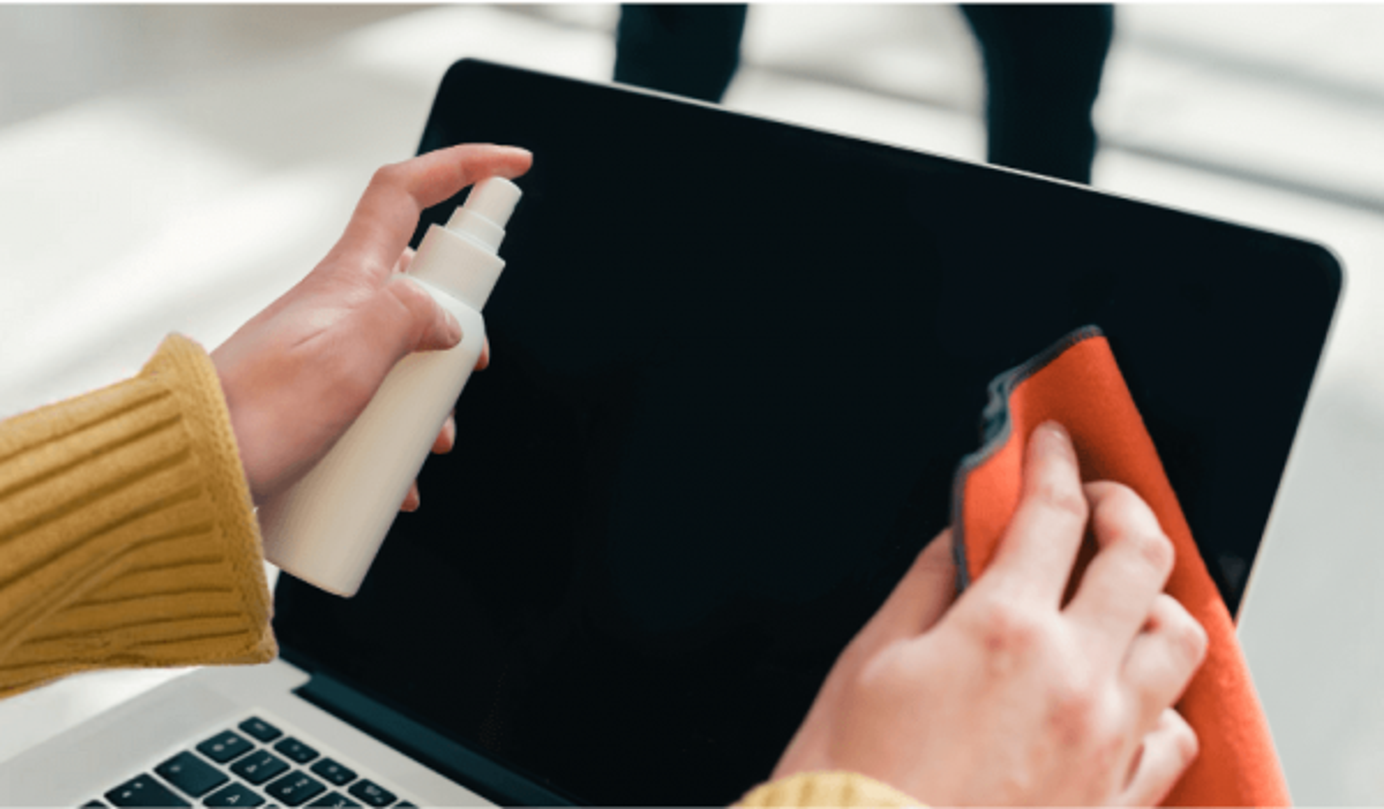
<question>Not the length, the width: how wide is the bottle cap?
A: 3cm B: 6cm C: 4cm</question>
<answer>A</answer>
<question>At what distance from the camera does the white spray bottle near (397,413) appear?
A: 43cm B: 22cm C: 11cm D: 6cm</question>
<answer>A</answer>
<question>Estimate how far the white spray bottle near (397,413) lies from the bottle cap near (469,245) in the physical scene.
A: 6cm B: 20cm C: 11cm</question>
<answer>A</answer>
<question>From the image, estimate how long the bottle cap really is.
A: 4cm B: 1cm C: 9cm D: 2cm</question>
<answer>A</answer>
